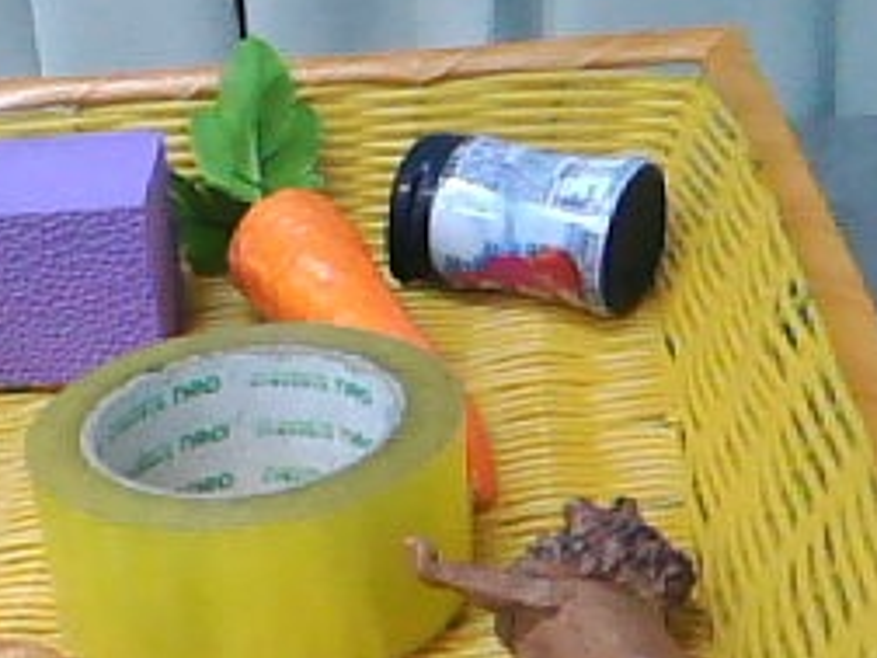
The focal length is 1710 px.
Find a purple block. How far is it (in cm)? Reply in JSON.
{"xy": [64, 231], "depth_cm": 51.4}
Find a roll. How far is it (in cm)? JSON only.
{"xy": [280, 433], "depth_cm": 47.5}
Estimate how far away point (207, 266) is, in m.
0.592
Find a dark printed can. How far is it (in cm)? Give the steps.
Position in the image: (488, 214)
Edges: (391, 196), (662, 241)
Size in pixels = sqrt((662 - 391)**2 + (241 - 196)**2) = 275 px
True size ~ 8.7 cm
Distance = focal length * true size / size in pixels = 1710 * 8.7 / 275 = 54.1 cm
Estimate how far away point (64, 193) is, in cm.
52.0
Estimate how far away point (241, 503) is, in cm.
39.7
